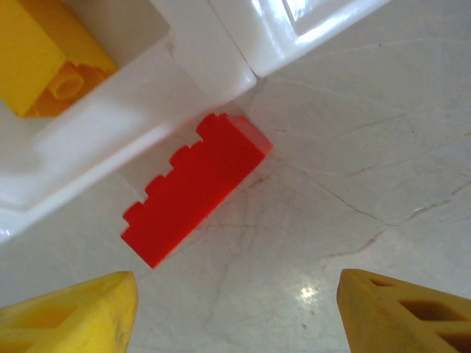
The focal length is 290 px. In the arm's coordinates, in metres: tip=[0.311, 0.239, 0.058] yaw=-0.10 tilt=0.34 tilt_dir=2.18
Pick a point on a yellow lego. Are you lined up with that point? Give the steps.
Yellow lego: pixel (53, 62)
Where the gripper would land: (257, 234)
Offset right in the image ≈ -0.065 m
Offset up in the image ≈ 0.073 m
Image right, in the arm's axes = (cos(yaw), sin(yaw)) = (cos(-0.10), sin(-0.10)) = (0.995, -0.100)
Image up, in the arm's axes = (-sin(yaw), cos(yaw)) = (0.100, 0.995)
Move = offset right × image right + offset up × image up = -0.065 × (0.995, -0.100) + 0.073 × (0.100, 0.995) = (-0.057, 0.079) m
Goal = tip + move = (0.311, 0.239) + (-0.057, 0.079) = (0.254, 0.318) m
Distance to move = √((-0.057)² + 0.079²) = 0.097 m
Lined up (within 0.02 m)? 0.097 ≥ 0.02, so no
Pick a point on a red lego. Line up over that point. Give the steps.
Red lego: pixel (211, 167)
Where the gripper would land: (257, 234)
Offset right in the image ≈ -0.012 m
Offset up in the image ≈ 0.037 m
Image right, in the arm's axes = (cos(yaw), sin(yaw)) = (cos(-0.10), sin(-0.10)) = (0.995, -0.100)
Image up, in the arm's axes = (-sin(yaw), cos(yaw)) = (0.100, 0.995)
Move = offset right × image right + offset up × image up = -0.012 × (0.995, -0.100) + 0.037 × (0.100, 0.995) = (-0.008, 0.038) m
Goal = tip + move = (0.311, 0.239) + (-0.008, 0.038) = (0.303, 0.277) m
Distance to move = √((-0.008)² + 0.038²) = 0.039 m
Lined up already (within 0.02 m)? 0.039 ≥ 0.02, so no
